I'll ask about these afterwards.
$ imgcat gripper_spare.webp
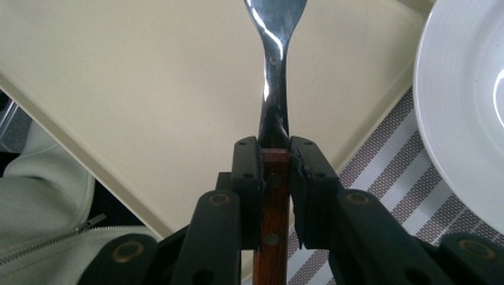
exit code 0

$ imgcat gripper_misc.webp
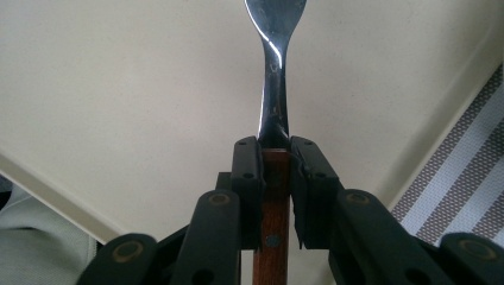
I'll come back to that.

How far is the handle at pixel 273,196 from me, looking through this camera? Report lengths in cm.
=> 9.3 centimeters.
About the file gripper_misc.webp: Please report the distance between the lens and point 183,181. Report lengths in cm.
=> 18.8 centimeters.
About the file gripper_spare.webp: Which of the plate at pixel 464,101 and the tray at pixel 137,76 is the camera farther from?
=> The tray.
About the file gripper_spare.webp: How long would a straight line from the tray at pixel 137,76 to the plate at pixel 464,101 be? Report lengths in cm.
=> 25.4 centimeters.
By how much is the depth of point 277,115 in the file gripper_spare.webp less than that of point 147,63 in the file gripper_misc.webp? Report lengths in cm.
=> 8.5 centimeters.
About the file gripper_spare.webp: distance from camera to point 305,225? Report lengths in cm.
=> 7.8 centimeters.
